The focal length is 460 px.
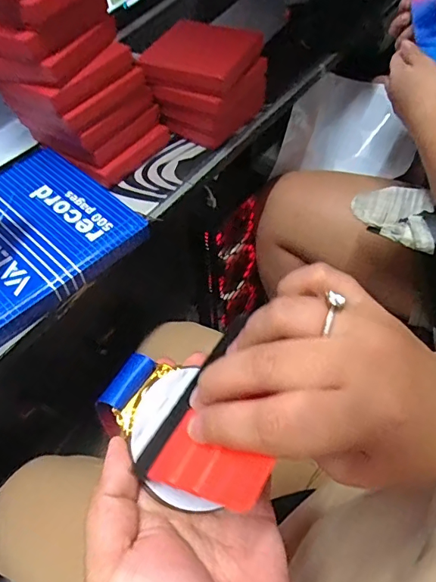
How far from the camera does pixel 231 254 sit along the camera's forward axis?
854 millimetres

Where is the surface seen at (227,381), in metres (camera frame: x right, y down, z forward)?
(0.004, 0.038, 0.192)

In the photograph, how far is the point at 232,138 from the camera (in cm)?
57.2

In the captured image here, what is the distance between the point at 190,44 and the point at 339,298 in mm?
454

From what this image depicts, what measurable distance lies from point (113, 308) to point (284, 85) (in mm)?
446

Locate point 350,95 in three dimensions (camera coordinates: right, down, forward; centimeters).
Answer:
(23.8, -35.2, 83.4)

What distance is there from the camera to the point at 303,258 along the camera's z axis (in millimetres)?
750

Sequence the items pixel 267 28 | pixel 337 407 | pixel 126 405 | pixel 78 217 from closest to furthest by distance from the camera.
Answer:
pixel 337 407 < pixel 126 405 < pixel 78 217 < pixel 267 28

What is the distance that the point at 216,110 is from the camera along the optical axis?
0.52 metres

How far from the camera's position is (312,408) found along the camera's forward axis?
16.8cm

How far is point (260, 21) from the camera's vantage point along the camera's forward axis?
2.697 ft

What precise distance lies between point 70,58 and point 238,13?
0.52 m

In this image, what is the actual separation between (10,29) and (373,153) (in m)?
0.69

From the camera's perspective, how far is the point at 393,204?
21.14 inches

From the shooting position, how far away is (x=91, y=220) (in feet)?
1.53

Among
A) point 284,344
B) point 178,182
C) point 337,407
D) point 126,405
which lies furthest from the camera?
point 178,182

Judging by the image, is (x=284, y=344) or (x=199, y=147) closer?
(x=284, y=344)

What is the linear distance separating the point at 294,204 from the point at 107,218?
339 millimetres

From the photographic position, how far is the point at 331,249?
0.70 meters

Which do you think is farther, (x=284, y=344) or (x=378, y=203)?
(x=378, y=203)

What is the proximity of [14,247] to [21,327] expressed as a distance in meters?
0.09

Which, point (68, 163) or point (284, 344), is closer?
point (284, 344)

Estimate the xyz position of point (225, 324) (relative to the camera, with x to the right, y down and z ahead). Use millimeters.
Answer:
(16, 69, 946)
